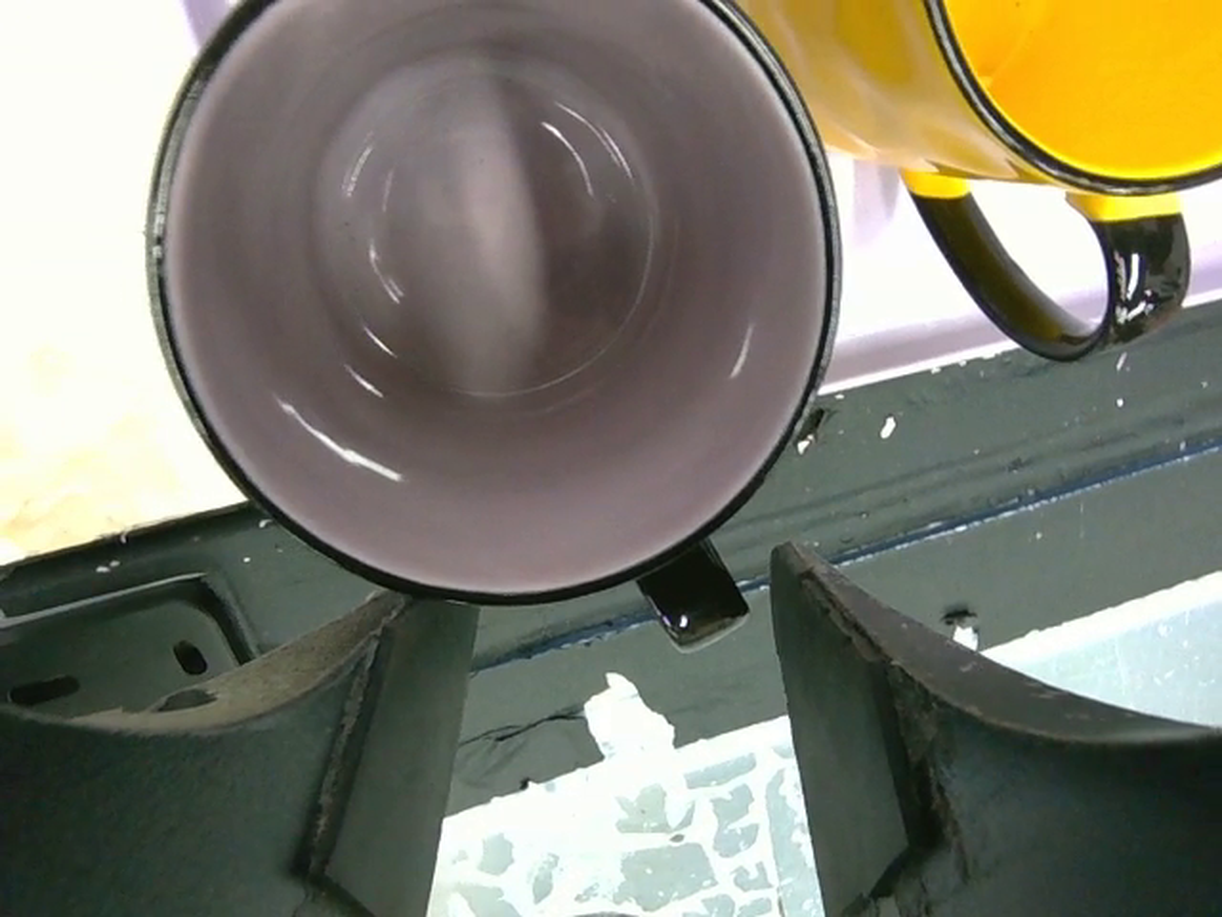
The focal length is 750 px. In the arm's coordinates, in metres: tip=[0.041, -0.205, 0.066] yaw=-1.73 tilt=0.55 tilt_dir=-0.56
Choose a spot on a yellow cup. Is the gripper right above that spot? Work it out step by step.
Yellow cup: at (1083, 96)
Spot straight below the gripper: (579, 459)
Offset right in the image ~ 0.091 m
Offset up in the image ~ 0.084 m
Image right, in the arm's axes = (cos(yaw), sin(yaw)) = (cos(-1.73), sin(-1.73)) = (-0.159, -0.987)
Image up, in the arm's axes = (-sin(yaw), cos(yaw)) = (0.987, -0.159)
Move = offset right * image right + offset up * image up = 0.091 * (-0.159, -0.987) + 0.084 * (0.987, -0.159) = (0.068, -0.103) m
Target = tip + move = (0.041, -0.205) + (0.068, -0.103) = (0.109, -0.308) m
Distance to move = sqrt(0.068**2 + (-0.103)**2) = 0.123 m
Lined up (within 0.02 m)? 0.123 >= 0.02, so no
